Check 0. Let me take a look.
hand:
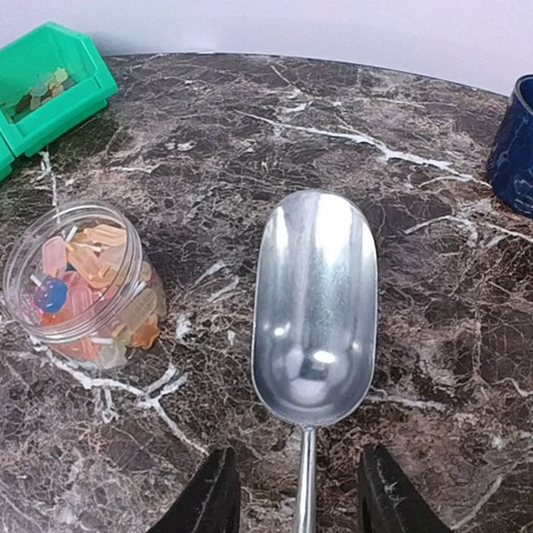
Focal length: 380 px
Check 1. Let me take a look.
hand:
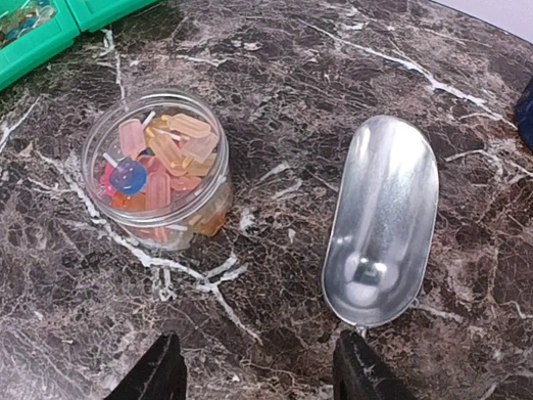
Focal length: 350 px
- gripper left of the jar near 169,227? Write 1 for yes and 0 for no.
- 0
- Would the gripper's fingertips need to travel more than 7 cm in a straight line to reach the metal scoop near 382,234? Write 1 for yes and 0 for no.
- 1
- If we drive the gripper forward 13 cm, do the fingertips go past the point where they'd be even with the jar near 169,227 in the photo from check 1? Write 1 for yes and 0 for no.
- 1
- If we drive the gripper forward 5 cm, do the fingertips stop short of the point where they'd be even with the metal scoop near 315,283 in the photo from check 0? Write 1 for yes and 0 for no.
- 1
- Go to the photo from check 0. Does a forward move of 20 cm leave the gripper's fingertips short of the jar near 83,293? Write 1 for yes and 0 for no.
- 0
